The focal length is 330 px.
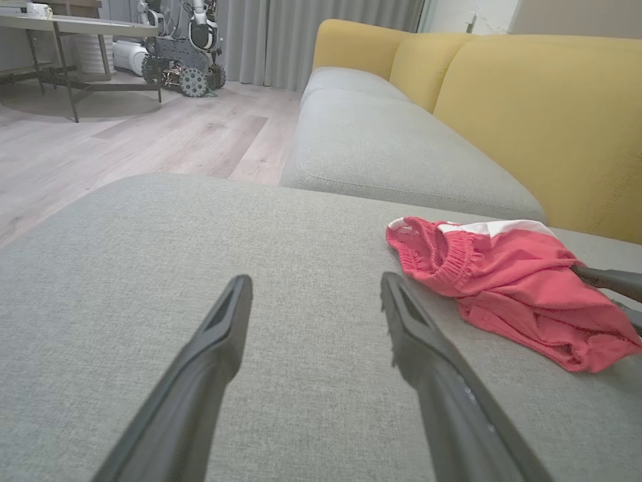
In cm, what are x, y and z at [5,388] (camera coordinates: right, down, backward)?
(-17.9, 8.3, -17.0)

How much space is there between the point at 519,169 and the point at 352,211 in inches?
25.65

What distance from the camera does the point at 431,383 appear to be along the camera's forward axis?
0.071 meters

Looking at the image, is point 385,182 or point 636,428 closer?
point 636,428

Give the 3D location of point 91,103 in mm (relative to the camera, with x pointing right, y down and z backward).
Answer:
(-1382, -830, -1934)

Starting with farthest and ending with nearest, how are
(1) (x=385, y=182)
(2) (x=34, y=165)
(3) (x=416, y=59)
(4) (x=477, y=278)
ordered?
(3) (x=416, y=59), (2) (x=34, y=165), (1) (x=385, y=182), (4) (x=477, y=278)

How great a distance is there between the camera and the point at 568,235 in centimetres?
48.2

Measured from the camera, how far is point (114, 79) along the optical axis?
8.433ft

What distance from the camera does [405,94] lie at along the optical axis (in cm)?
197.5

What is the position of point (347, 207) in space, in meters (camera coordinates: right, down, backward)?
(0.035, -0.044, -0.438)

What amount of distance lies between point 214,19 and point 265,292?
289.0 centimetres

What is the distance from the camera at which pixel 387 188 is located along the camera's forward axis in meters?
0.643

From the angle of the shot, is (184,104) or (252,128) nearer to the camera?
(252,128)

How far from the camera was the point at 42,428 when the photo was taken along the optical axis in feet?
0.516

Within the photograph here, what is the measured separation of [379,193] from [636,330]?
0.444m

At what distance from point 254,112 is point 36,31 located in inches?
54.36

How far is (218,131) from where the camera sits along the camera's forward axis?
184.5 cm

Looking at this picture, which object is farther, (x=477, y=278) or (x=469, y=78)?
(x=469, y=78)

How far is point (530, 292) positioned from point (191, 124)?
1983mm

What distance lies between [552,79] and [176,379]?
3.385 ft

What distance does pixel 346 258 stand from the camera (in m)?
0.320

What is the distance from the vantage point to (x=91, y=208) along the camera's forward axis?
0.349 m

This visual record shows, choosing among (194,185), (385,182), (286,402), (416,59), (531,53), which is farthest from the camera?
(416,59)
